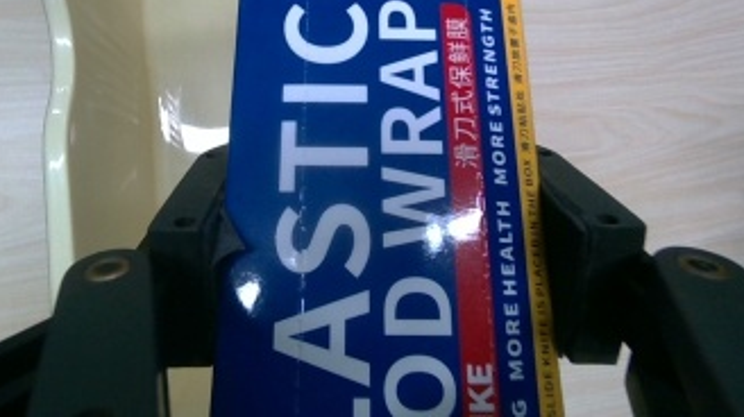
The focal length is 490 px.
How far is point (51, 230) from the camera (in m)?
0.202
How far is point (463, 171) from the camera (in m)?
0.085
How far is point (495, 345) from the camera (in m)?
0.077
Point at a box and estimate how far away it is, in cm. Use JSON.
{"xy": [384, 320], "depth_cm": 7.8}
